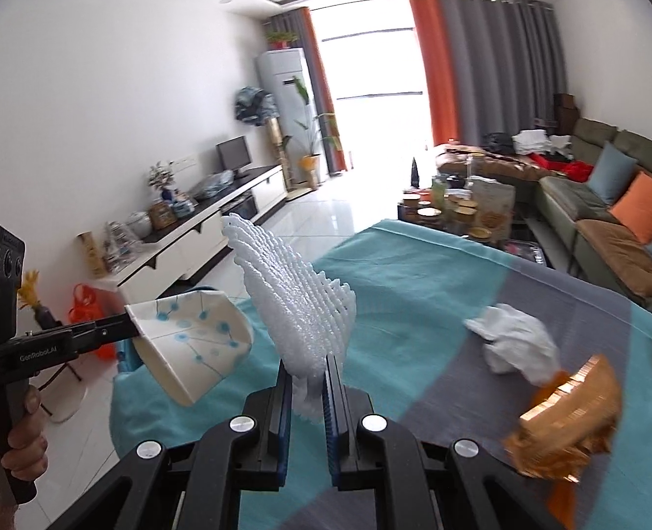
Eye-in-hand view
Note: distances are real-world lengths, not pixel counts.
Prompt: Checking: how far is the spot at pixel (146,142) from the spot at pixel (95,303)? Round it.
Response: about 4 ft

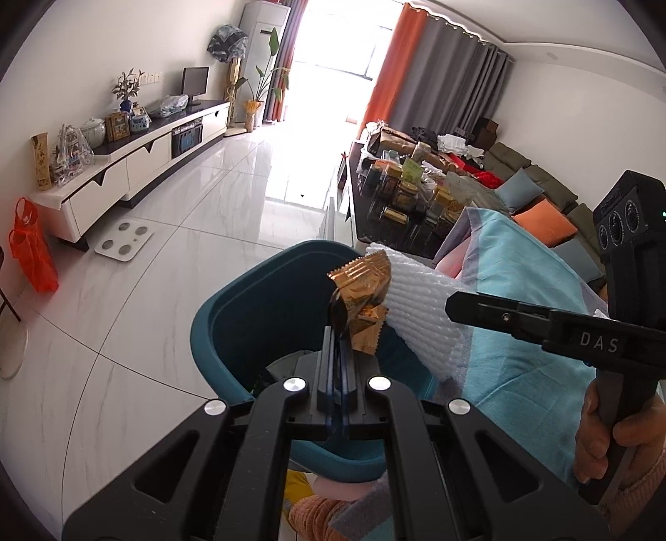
Prompt: Checking: how far is the spot at pixel (259,133) from the spot at pixel (317,282)? Round it.
Response: about 9 ft

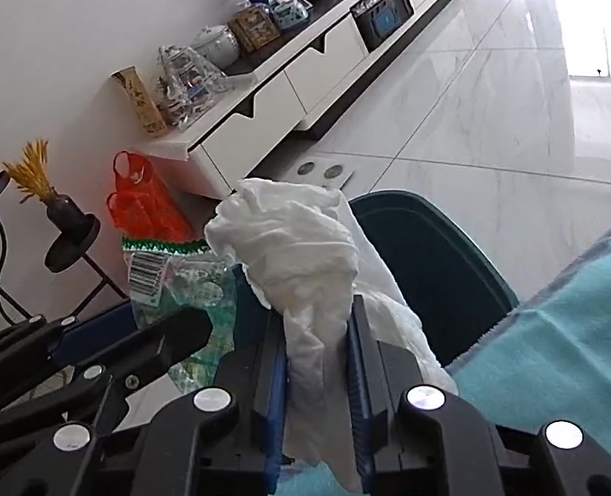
Prompt: Checking: how far is the spot at pixel (5,132) from the spot at pixel (285,3)? Round it.
Response: about 4 ft

